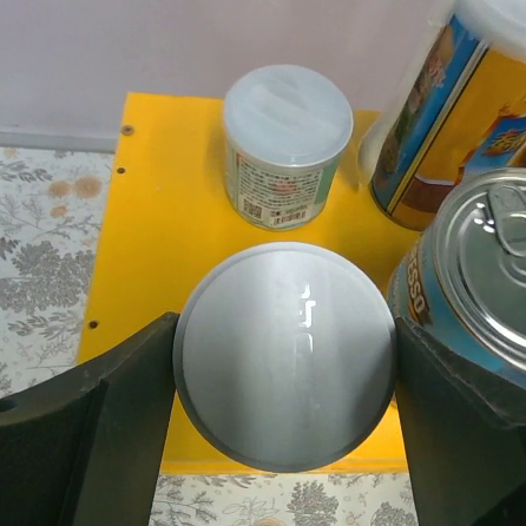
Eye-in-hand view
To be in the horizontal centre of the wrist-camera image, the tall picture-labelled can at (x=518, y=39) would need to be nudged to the left.
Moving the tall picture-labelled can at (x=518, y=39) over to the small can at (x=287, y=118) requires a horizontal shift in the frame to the left.
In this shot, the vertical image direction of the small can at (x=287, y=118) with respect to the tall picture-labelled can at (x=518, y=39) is down.
